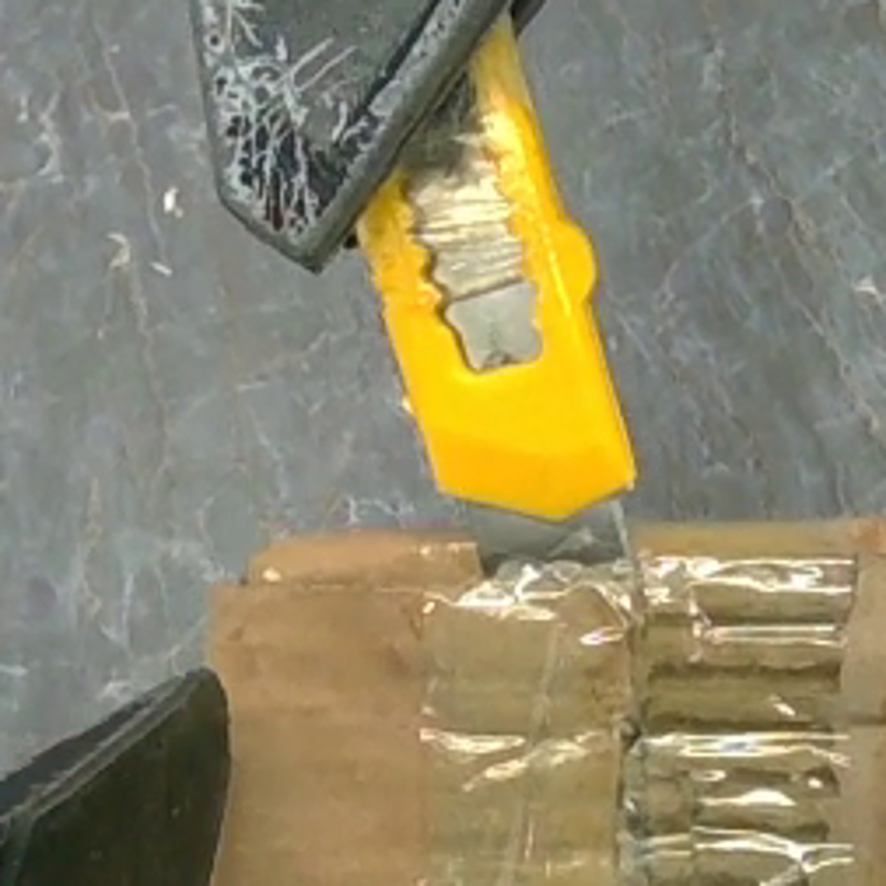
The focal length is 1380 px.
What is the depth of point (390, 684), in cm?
15.9
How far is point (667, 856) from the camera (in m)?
0.146
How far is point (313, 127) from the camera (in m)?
0.136
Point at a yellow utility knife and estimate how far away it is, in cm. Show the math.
Location: (481, 264)
Edges: (385, 315), (590, 253)
Span in pixels = sqrt((590 - 385)^2 + (315 - 253)^2) = 214 px
Physical span ≈ 2.4 cm
Distance from the camera = focal length * physical span / span in pixels = 1380 * 2.4 / 214 = 15.5 cm
